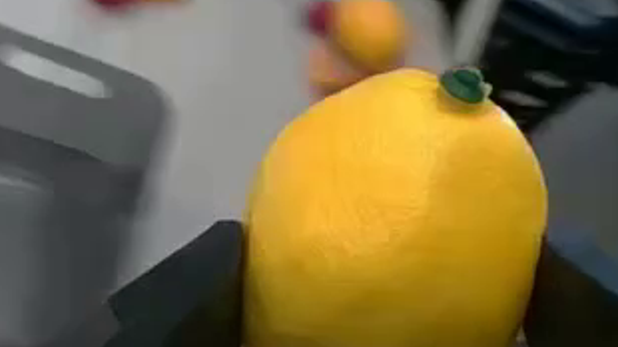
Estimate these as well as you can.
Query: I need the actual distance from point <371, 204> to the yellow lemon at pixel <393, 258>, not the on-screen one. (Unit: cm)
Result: 0.8 centimeters
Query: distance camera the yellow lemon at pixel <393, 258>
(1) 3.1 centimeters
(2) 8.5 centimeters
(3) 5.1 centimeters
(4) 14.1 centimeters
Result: 2
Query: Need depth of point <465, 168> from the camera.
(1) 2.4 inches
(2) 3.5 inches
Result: 2
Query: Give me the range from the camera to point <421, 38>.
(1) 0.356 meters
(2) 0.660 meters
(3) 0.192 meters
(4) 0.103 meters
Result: 2
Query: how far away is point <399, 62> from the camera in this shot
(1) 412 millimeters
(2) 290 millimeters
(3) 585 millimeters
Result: 3
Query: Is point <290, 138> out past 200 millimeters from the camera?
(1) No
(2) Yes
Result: 1
